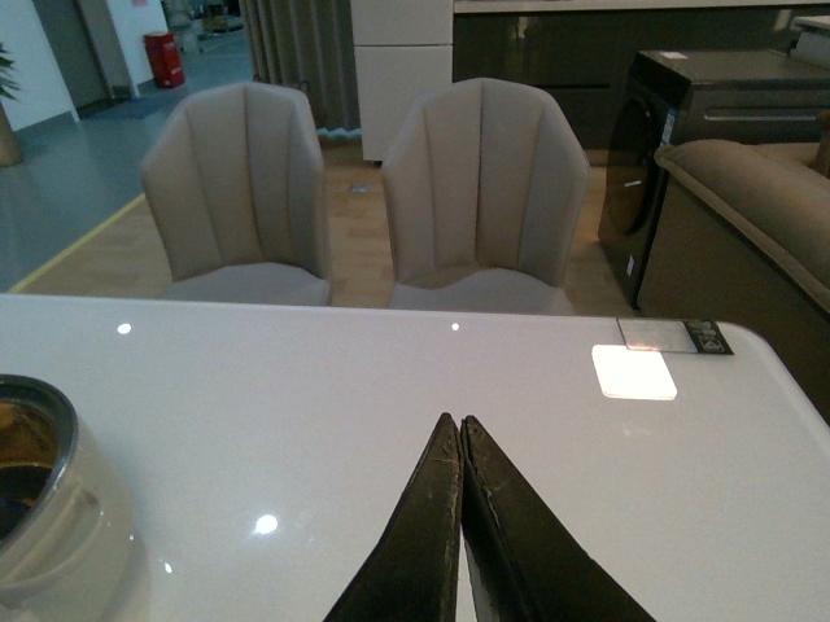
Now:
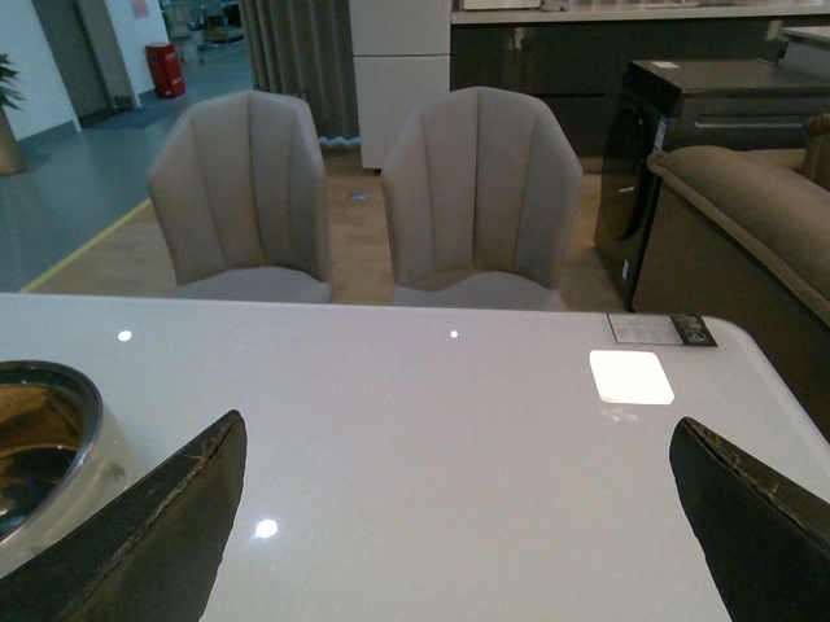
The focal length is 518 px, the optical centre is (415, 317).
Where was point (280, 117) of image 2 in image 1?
[278, 109]
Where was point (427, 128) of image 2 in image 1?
[429, 122]
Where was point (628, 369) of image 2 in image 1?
[638, 377]
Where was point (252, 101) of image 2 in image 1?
[248, 93]
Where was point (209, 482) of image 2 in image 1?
on the gripper
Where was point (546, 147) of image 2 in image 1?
[552, 141]
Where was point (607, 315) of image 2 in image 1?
[617, 320]
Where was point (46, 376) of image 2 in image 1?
[17, 391]
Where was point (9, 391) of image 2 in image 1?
out of view
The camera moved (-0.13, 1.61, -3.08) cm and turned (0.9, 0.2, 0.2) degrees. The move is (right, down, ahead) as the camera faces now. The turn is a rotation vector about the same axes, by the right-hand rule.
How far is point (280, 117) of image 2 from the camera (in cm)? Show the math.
In image 1: (278, 109)
Lens distortion: small
Without the rotation = (278, 109) rotated by (-0.9, -0.2, -0.2) degrees = (276, 119)
Shift in x = 276 − 280 = -4 px, too small to triangulate
Depth by eye ≈ 112.7 cm
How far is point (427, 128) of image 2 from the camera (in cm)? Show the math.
In image 1: (429, 122)
Lens distortion: small
Without the rotation = (429, 122) rotated by (-0.9, -0.2, -0.2) degrees = (426, 131)
Shift in y = 131 − 128 = 3 px, too small to triangulate
Depth by eye ≈ 109.7 cm
